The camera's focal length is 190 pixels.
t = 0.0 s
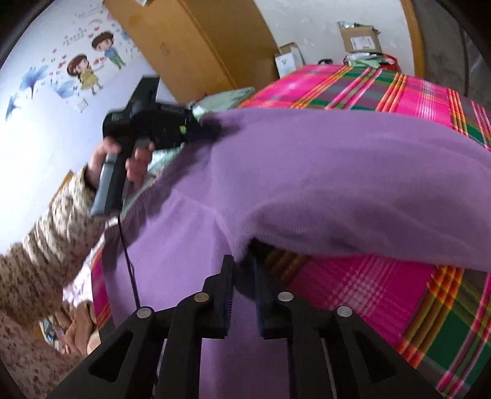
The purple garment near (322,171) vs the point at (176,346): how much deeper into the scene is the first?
10.4 cm.
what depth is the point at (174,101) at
142.7 cm.
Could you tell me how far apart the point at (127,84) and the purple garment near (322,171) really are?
172.5 cm.
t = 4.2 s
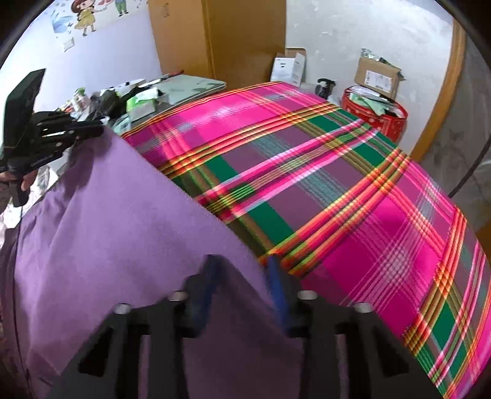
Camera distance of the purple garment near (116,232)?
13.7 cm.
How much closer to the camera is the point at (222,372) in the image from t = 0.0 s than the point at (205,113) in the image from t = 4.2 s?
15.7 cm.
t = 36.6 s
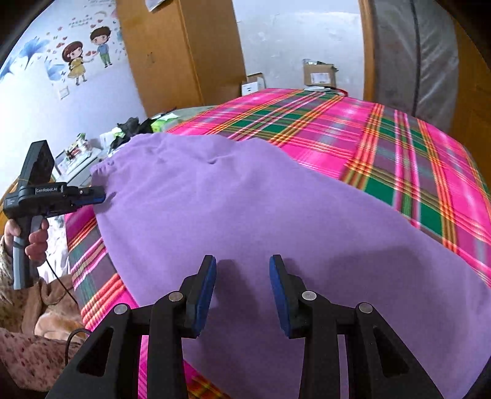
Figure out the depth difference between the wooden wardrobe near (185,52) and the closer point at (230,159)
59.9 cm.
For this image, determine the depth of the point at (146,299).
12.5 cm.
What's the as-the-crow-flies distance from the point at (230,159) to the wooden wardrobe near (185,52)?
114.5 cm.
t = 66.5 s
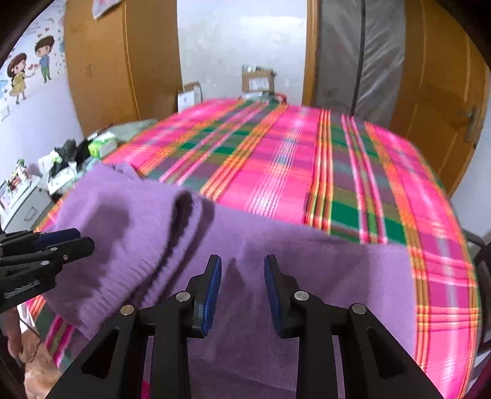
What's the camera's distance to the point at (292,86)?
107.4 cm.
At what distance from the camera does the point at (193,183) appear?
24.6 cm.
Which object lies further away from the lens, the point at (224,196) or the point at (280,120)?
The point at (280,120).
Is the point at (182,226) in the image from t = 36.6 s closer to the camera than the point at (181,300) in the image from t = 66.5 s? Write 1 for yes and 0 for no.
0
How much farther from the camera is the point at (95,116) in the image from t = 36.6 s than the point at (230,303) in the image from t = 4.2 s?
96.7 cm.
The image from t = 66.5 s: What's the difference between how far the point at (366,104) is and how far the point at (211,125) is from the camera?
78.3 cm.
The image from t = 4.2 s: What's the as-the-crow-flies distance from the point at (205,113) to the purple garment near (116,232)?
20.6 cm.
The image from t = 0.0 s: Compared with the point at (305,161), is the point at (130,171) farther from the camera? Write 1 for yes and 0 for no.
1
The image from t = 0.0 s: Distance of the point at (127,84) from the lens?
108.1 cm.
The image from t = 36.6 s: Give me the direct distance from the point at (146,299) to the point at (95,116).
175.7 cm.
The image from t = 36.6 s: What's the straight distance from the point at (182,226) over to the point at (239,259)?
6.5 cm.
